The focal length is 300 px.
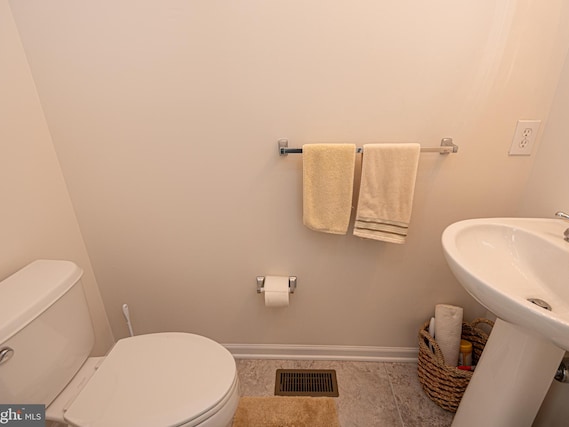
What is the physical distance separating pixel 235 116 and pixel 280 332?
106cm

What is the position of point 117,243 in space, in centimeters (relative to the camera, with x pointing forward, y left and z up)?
(138, 75, -14)

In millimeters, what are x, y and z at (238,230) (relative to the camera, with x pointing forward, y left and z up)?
(1319, 200, -75)

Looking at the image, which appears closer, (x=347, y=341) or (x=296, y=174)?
(x=296, y=174)

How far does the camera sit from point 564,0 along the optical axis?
3.06 feet

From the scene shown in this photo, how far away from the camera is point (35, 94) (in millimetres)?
1150

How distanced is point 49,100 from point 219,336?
126 centimetres

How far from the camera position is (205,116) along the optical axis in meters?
1.15

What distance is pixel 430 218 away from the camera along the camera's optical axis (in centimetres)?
124

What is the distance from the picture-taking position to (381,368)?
149 centimetres

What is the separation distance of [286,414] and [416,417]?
56 centimetres

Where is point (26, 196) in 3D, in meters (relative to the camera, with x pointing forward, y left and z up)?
(1.12, 0.93, 0.06)

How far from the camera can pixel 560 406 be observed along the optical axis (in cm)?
102

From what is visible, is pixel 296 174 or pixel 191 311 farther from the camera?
pixel 191 311

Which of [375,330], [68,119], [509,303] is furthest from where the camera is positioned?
[375,330]

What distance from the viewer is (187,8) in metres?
1.02

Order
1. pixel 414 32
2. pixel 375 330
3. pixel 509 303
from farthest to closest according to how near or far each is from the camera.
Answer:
pixel 375 330 > pixel 414 32 > pixel 509 303

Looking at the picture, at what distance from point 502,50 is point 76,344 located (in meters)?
1.77

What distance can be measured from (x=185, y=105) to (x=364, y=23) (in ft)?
2.29

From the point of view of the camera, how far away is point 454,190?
1.18 meters

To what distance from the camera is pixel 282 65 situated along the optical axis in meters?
1.06

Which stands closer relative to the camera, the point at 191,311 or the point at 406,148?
the point at 406,148

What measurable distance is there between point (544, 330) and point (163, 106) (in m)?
1.30
